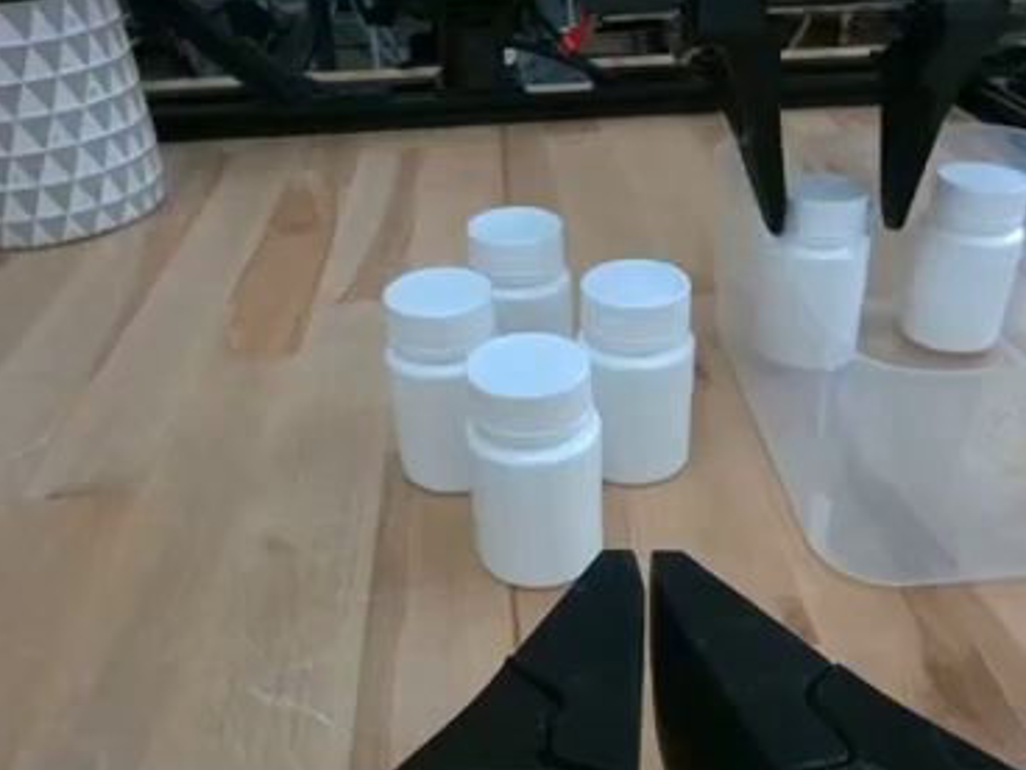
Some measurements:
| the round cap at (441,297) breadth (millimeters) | 33 |
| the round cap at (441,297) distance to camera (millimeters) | 291 |
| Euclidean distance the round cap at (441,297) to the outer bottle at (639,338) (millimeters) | 65 |
